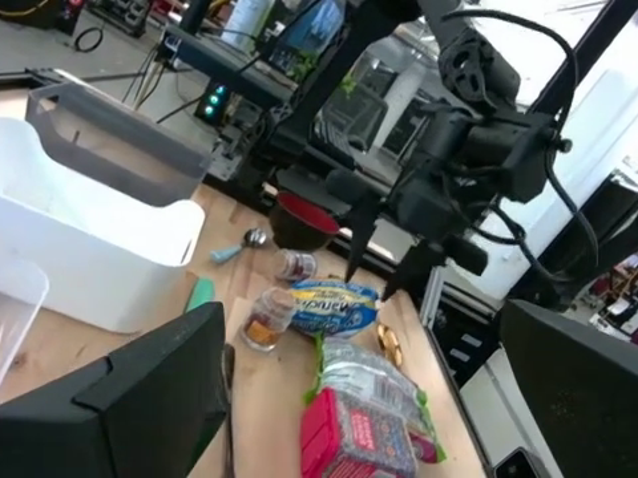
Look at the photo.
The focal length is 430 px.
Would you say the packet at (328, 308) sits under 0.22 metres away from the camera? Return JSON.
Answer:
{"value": false}
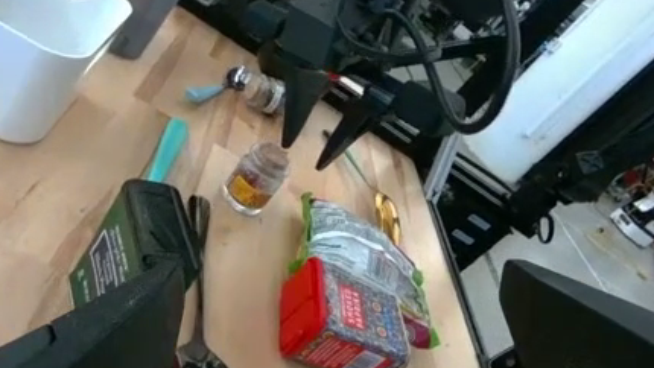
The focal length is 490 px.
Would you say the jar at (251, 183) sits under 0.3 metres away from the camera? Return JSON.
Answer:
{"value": false}
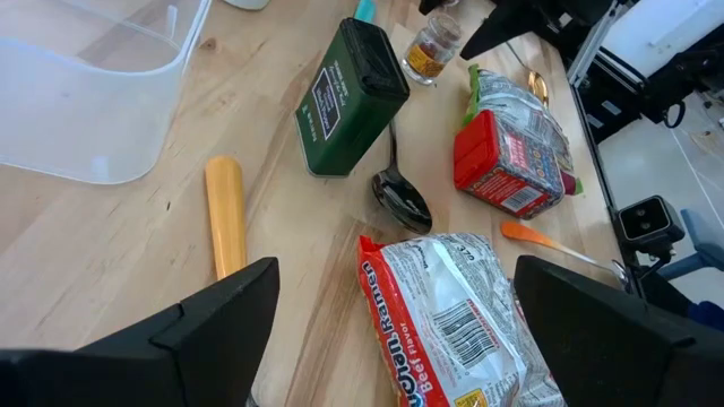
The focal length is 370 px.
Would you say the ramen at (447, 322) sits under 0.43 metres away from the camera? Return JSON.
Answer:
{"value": true}
